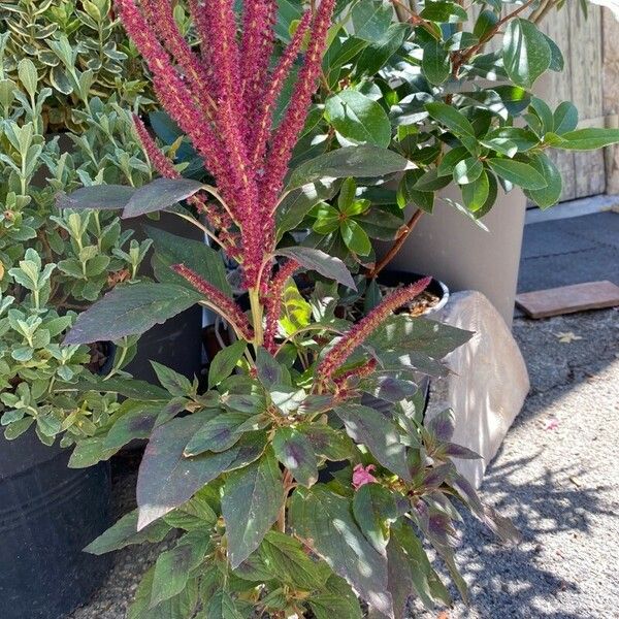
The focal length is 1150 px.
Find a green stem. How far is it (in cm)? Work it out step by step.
Location: (256, 316)
Opposite edges: (254, 288), (259, 345)
Apparent size = √((259 − 254)² + (345 − 288)²) = 57 px
Actual size ≈ 5.6 cm
Distance from the camera = focal length × actual size / apparent size = 1150 × 5.6 / 57 = 113.0 cm
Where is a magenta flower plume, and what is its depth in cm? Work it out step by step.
Location: (277, 91)
Opposite edges: (251, 161), (307, 11)
Apparent size = √((307 − 251)² + (161 − 11)²) = 160 px
Actual size ≈ 14.2 cm
Distance from the camera = focal length × actual size / apparent size = 1150 × 14.2 / 160 = 102.1 cm
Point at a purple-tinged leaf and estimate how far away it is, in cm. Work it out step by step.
Location: (130, 312)
Opposite edges: (64, 338), (194, 290)
Apparent size = √((194 − 64)² + (338 − 290)²) = 139 px
Actual size ≈ 12.7 cm
Distance from the camera = focal length × actual size / apparent size = 1150 × 12.7 / 139 = 105.1 cm
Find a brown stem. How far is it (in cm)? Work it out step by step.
Location: (396, 245)
Opposite edges: (370, 279), (421, 209)
Apparent size = √((421 − 370)² + (279 − 209)²) = 87 px
Actual size ≈ 12.0 cm
Distance from the camera = focal length × actual size / apparent size = 1150 × 12.0 / 87 = 158.6 cm
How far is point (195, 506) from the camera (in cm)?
116.1
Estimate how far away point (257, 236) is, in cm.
105.2
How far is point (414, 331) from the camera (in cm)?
118.8
